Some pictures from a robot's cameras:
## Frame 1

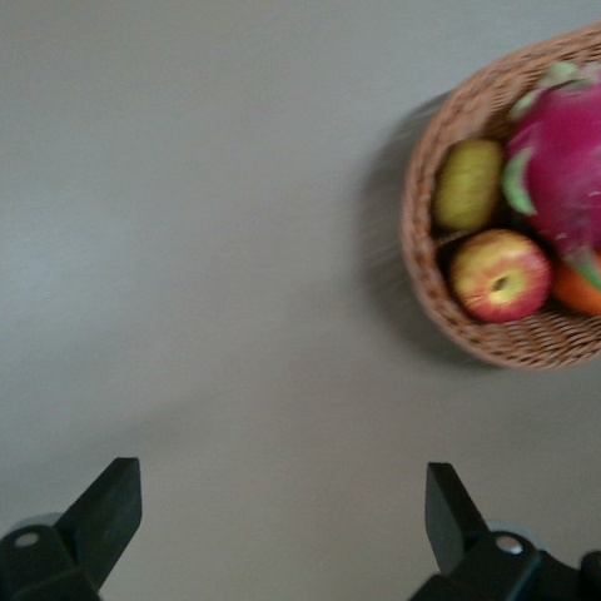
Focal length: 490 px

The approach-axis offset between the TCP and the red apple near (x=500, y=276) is 20.3 centimetres.
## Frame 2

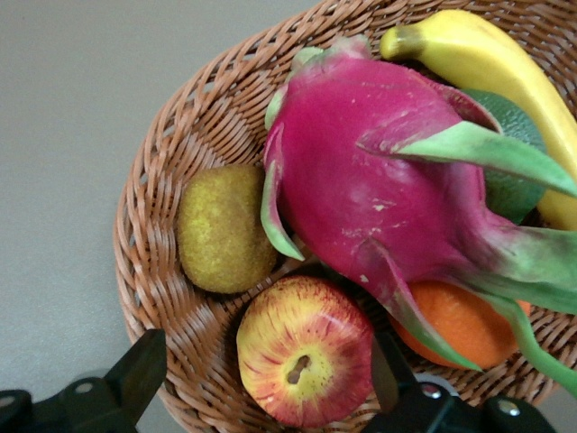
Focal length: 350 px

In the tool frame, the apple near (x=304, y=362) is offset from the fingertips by 1.7 centimetres right, 0.7 centimetres down and 0.4 centimetres forward.
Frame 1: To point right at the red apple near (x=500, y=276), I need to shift 14.8 centimetres right and 6.7 centimetres up.
